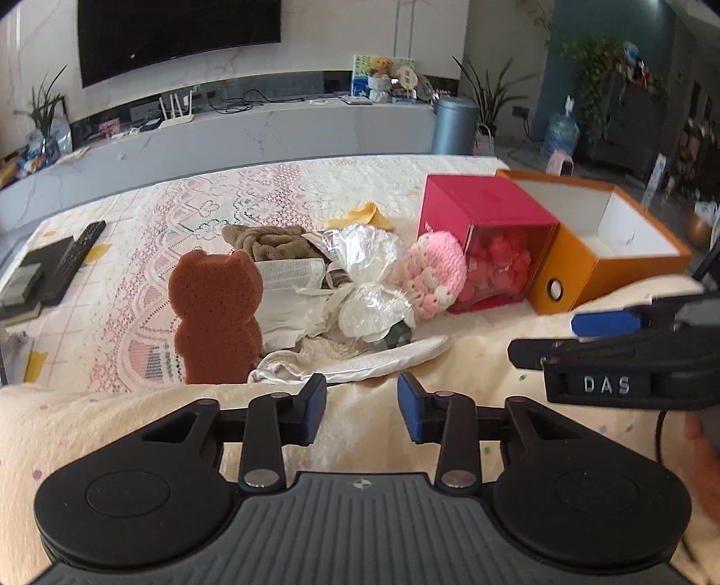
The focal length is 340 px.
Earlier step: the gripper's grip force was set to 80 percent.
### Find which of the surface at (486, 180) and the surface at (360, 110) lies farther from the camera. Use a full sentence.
Of the surface at (486, 180) and the surface at (360, 110), the camera is farther from the surface at (360, 110).

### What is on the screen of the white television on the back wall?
The screen is black, not white, and shows no picture.

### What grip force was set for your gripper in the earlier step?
The grip force was set to 80 percent.

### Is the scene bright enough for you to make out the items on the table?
Yes, the room is brightly lit and the items on the table are clearly visible.

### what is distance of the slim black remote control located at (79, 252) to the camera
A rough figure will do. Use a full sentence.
The distance from the camera to the slim black remote control located at (79, 252) is 0.40 metres.

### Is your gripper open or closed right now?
It is open.

